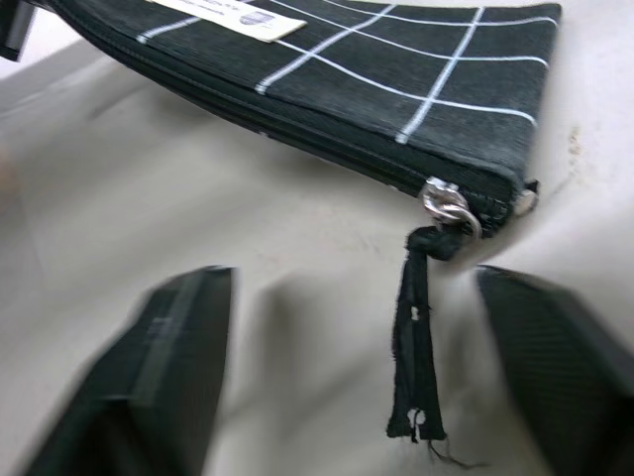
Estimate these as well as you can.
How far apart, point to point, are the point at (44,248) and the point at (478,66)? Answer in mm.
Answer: 194
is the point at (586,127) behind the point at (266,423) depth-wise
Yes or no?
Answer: Yes.
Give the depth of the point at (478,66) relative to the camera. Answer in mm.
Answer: 135
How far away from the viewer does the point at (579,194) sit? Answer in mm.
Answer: 112
